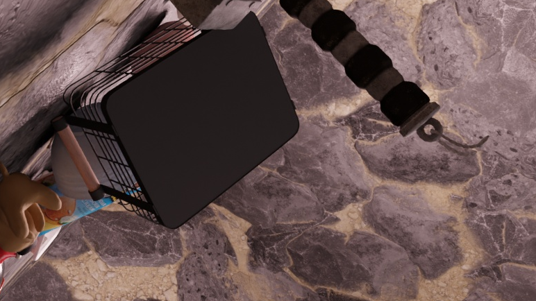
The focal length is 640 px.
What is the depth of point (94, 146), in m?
0.784
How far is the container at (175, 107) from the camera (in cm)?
72.1
